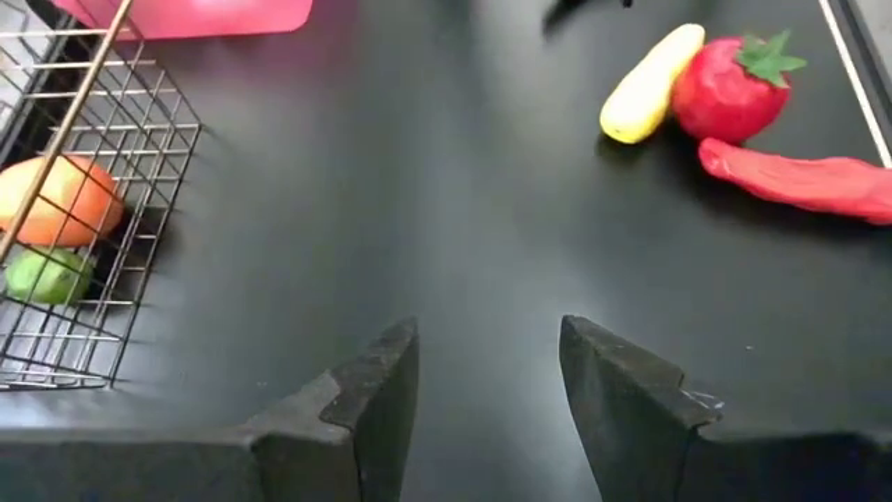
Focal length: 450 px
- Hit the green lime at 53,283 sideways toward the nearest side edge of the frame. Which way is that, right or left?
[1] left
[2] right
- [1]
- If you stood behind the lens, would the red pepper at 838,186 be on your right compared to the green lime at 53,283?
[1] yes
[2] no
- [1]
